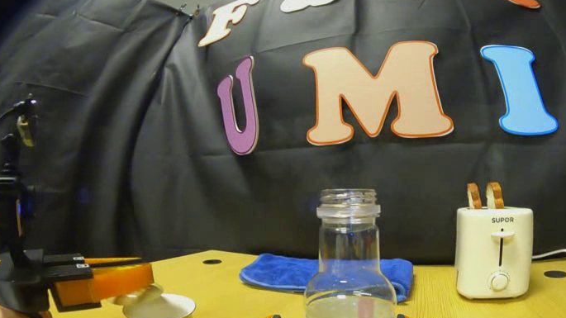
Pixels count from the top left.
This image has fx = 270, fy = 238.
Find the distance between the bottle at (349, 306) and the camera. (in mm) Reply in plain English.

The bottle at (349, 306) has a depth from the camera of 116 mm.

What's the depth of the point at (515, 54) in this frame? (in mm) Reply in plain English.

The camera sees the point at (515, 54) at a depth of 439 mm.

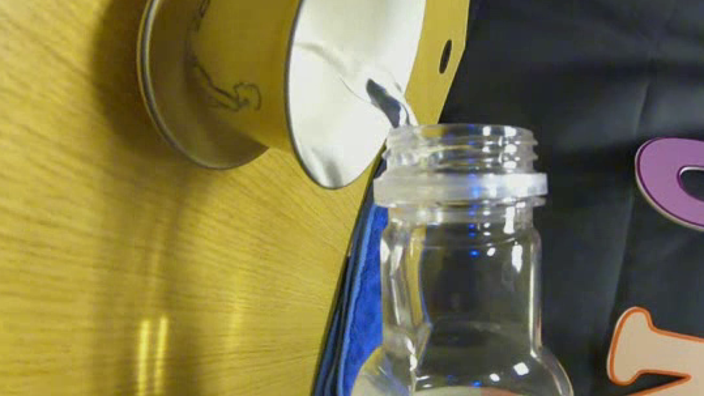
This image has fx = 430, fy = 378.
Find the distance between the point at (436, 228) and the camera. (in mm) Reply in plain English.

The point at (436, 228) has a depth from the camera of 90 mm.

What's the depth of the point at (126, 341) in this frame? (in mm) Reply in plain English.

The camera sees the point at (126, 341) at a depth of 143 mm.

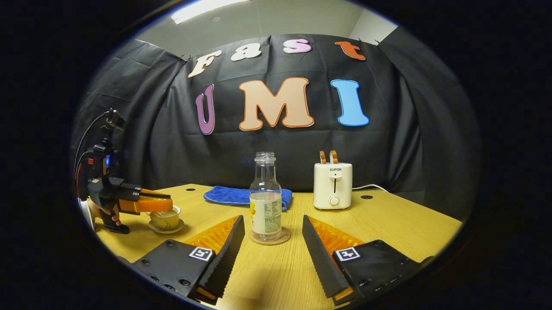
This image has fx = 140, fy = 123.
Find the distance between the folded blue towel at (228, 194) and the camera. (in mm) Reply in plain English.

The folded blue towel at (228, 194) has a depth from the camera of 488 mm.

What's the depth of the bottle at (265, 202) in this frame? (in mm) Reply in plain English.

The camera sees the bottle at (265, 202) at a depth of 223 mm.

